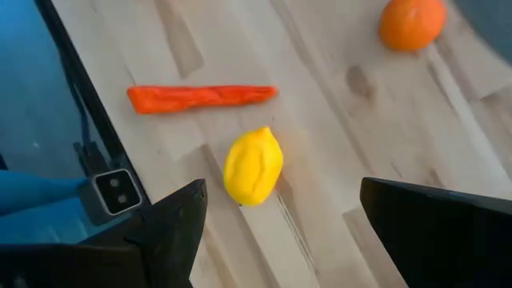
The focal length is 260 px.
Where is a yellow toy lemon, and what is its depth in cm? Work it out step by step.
Pixel: (253, 166)
Edges: (236, 202), (269, 129)
Span in pixels = sqrt((269 - 236)^2 + (202 - 129)^2) = 80 px
Physical span ≈ 7.0 cm
Distance = focal length * physical span / span in pixels = 260 * 7.0 / 80 = 22.8 cm
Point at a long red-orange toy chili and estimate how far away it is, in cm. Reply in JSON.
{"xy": [200, 97], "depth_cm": 24.7}
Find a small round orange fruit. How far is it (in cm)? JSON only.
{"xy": [411, 23], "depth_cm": 18.8}
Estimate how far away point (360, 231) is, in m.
0.23
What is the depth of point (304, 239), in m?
0.25
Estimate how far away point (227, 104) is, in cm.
24.8
